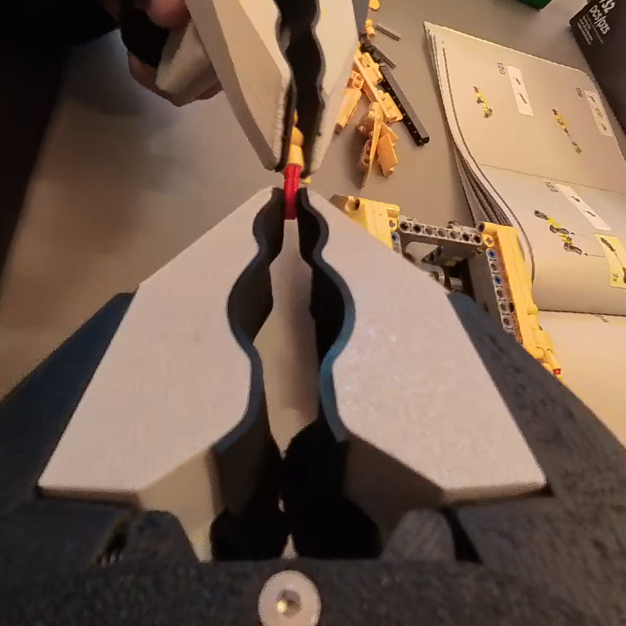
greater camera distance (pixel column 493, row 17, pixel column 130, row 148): pixel column 493, row 17
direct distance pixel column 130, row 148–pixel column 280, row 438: 17.3 centimetres
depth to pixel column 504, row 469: 7.0 centimetres
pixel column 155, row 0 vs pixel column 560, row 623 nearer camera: pixel column 560, row 623
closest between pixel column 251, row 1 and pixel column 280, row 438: pixel column 251, row 1
